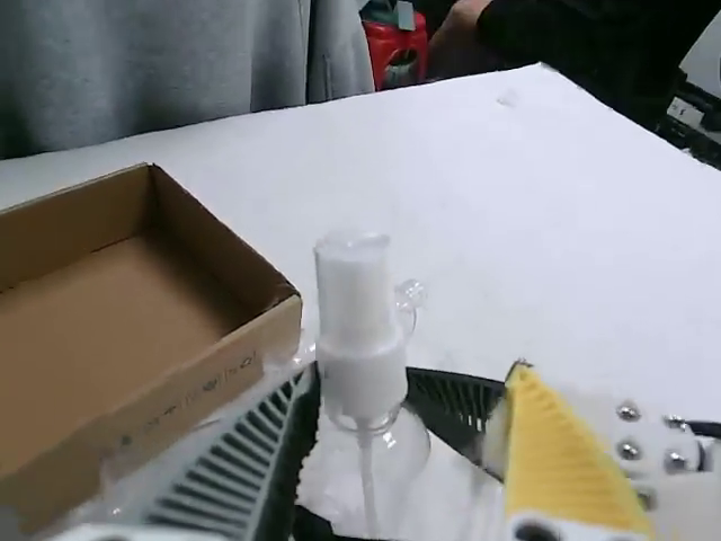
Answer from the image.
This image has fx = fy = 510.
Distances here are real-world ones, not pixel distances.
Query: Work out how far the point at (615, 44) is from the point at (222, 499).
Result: 143.0 centimeters
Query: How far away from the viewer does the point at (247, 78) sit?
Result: 47.6 centimeters
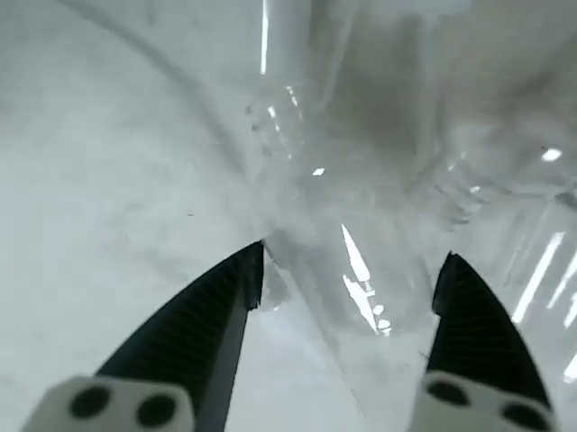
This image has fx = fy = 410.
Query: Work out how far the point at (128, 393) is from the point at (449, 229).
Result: 11.1 centimeters
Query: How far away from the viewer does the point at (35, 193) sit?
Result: 14.8 centimeters
